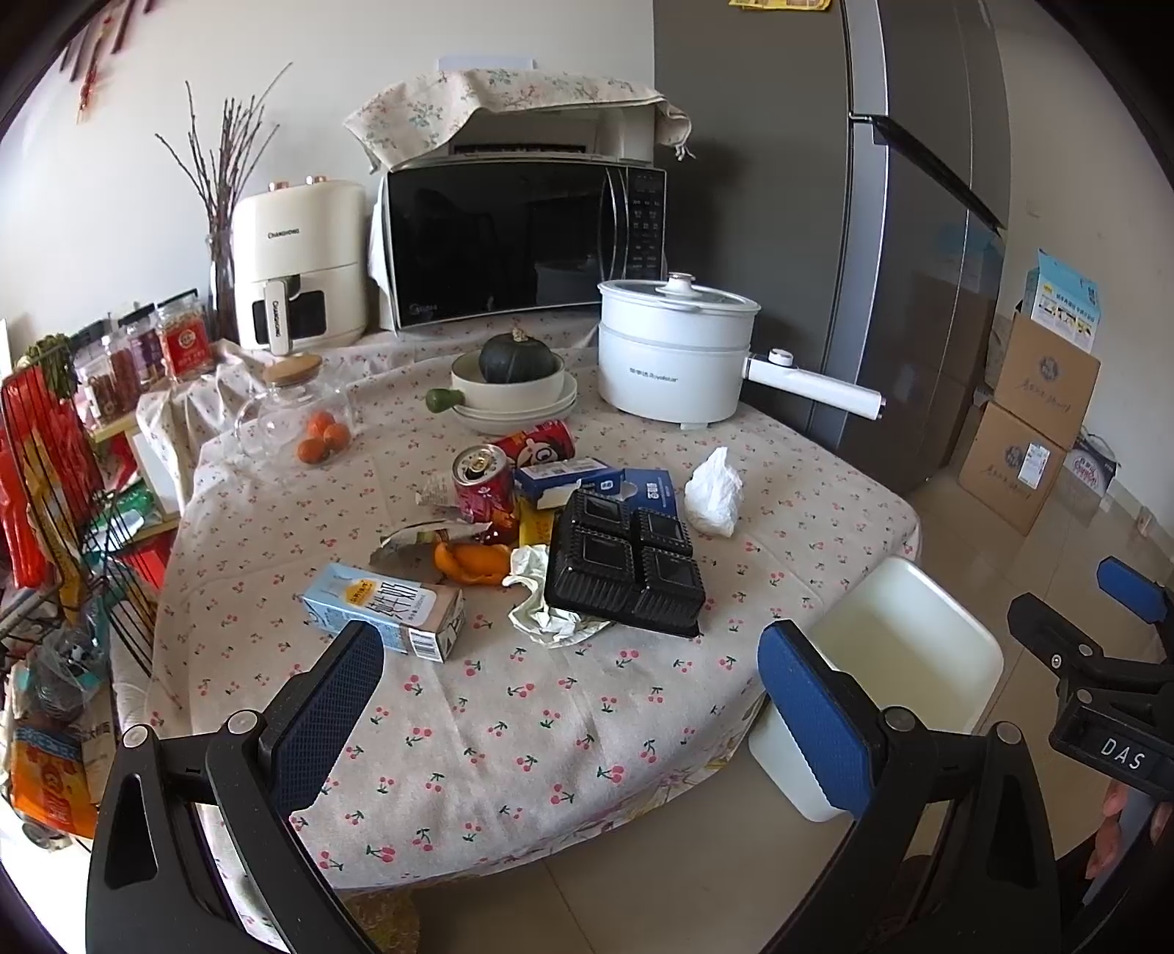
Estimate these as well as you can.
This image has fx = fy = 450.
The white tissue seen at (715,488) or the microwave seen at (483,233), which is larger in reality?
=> The microwave.
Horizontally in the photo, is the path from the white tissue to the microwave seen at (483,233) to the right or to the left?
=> Left.
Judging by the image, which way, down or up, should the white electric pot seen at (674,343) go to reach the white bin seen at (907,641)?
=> Down.
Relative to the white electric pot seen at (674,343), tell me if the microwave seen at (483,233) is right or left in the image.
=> Left.
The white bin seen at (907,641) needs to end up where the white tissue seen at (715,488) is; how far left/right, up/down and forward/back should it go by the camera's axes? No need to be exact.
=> Left: 305 mm; up: 196 mm; back: 51 mm.
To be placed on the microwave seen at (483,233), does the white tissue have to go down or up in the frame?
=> Up.
